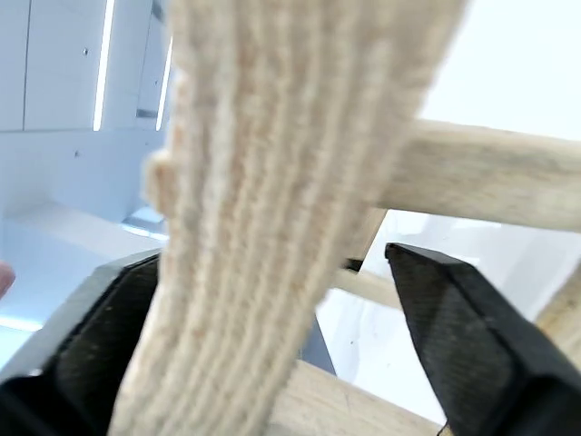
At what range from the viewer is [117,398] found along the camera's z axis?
0.061m

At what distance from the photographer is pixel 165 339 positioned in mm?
57

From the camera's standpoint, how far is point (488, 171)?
0.201 feet

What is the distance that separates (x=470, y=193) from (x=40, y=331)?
9.5cm

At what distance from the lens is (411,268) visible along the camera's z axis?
0.281 ft

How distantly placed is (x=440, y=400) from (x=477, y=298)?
27mm

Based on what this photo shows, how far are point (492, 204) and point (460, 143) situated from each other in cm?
1.7

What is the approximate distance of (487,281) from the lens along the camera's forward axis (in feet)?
0.223

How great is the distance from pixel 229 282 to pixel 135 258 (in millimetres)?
35

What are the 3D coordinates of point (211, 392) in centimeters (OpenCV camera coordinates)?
(-1.8, 3.8, 6.6)

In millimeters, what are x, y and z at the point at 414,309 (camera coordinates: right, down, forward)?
(37, 22, 81)

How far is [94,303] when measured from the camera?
0.060 metres

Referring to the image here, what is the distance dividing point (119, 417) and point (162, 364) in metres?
0.016

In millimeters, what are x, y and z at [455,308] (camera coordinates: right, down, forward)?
(39, 17, 64)

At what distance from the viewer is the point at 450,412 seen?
0.210 feet

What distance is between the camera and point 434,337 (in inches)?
2.76

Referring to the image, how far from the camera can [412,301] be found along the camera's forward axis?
0.273ft
